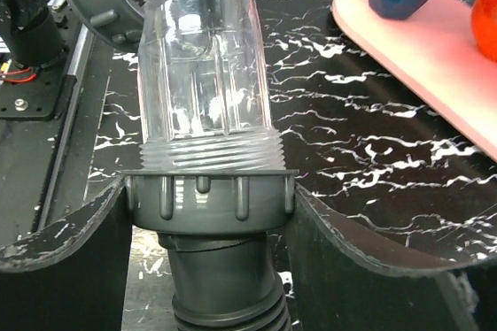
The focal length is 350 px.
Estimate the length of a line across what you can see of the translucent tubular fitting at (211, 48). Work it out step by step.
Physical size ≈ 4.7 cm
Opposite edges: (139, 51), (263, 46)
Apparent size = √((263 − 139)² + (51 − 46)²) = 124 px
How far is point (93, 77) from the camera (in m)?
0.444
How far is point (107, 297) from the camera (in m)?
0.072
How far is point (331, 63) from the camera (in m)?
0.457
